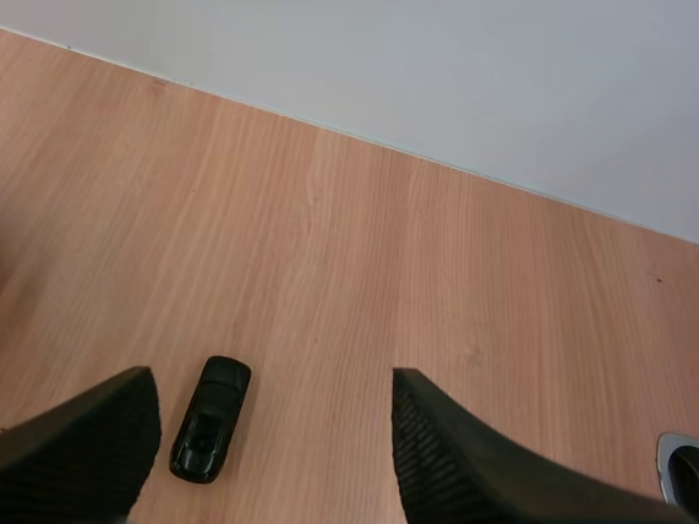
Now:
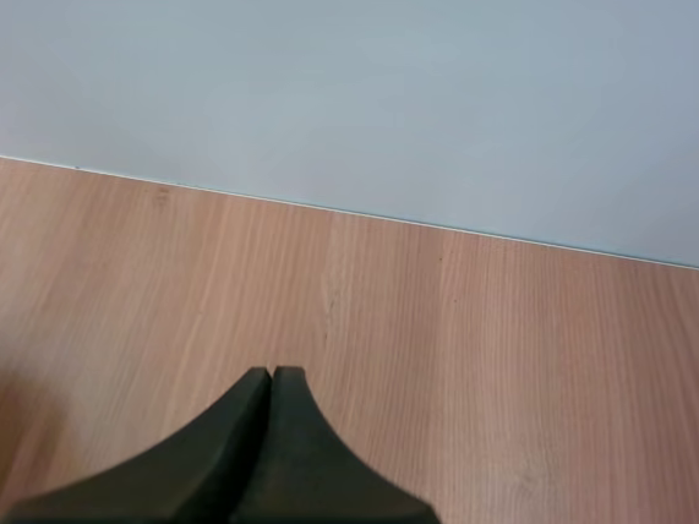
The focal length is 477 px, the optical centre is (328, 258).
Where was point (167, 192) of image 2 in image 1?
[162, 85]
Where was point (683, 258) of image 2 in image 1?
[592, 203]
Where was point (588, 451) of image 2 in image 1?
[522, 334]
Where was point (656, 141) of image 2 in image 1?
[593, 77]
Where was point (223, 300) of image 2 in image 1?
[216, 183]
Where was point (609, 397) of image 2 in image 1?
[537, 297]
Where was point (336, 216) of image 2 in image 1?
[320, 130]
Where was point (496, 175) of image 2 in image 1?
[468, 99]
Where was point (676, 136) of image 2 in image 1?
[607, 74]
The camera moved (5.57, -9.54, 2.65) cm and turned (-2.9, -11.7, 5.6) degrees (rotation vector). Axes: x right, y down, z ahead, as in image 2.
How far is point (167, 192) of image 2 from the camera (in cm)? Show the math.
In image 1: (162, 85)
Lens distortion: small
Without the rotation = (162, 85) rotated by (2.9, 11.7, -5.6) degrees = (247, 79)
Parallax in y = 79 − 192 = -113 px
Pixels from centre = 79 − 258 = -179 px
Depth = (focal length × move down − pixels from centre × move ahead) / parallax = (477 × (-9.54) − (-179) × 2.65) / (-113) = (-4550.58 − (-474.35)) / (-113) = -4076.23 / (-113) = 36.1 cm
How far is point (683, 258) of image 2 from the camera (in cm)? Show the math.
In image 1: (592, 203)
Lens distortion: small
Without the rotation = (592, 203) rotated by (2.9, 11.7, -5.6) degrees = (732, 133)
Parallax in y = 133 − 258 = -125 px
Pixels from centre = 133 − 258 = -125 px
Depth = (focal length × move down − pixels from centre × move ahead) / parallax = (477 × (-9.54) − (-125) × 2.65) / (-125) = (-4550.58 − (-331.25)) / (-125) = -4219.33 / (-125) = 33.8 cm
